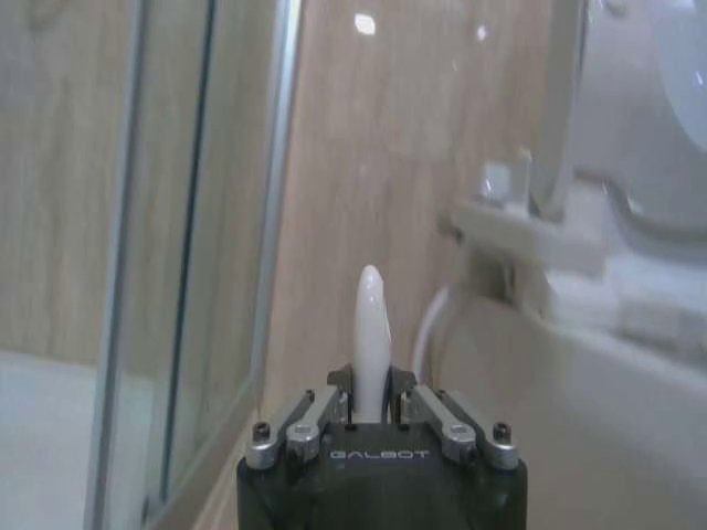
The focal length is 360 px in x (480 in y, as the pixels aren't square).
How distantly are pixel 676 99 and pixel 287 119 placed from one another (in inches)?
23.65

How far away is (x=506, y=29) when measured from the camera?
74.8 cm

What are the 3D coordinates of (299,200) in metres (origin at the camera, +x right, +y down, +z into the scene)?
(-0.119, -0.110, 0.735)

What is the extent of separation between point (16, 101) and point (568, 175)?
38.47 inches

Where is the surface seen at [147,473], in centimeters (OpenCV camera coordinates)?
(-20.5, 14.7, 34.8)

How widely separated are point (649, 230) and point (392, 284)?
0.420m

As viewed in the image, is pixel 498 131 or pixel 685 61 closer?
pixel 685 61

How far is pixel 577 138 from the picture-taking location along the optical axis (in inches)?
17.37

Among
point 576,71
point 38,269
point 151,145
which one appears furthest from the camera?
point 38,269

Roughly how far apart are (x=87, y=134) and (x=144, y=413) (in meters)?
0.581

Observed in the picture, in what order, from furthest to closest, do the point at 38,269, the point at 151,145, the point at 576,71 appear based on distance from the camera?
1. the point at 38,269
2. the point at 576,71
3. the point at 151,145

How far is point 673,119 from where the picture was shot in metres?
0.428

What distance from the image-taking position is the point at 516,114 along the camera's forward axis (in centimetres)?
75.6

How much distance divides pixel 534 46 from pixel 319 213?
1.713 ft

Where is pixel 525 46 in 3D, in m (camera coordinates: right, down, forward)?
(0.351, -0.356, 0.751)

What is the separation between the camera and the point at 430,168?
0.748 m

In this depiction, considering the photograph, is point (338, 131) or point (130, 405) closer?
point (130, 405)

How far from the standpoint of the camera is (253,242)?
68.0 centimetres

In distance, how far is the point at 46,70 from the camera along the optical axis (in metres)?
0.703

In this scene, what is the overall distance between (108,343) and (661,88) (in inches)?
24.45

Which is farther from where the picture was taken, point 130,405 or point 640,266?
point 640,266

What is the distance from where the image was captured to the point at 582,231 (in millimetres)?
451

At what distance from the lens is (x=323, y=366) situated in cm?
73.8
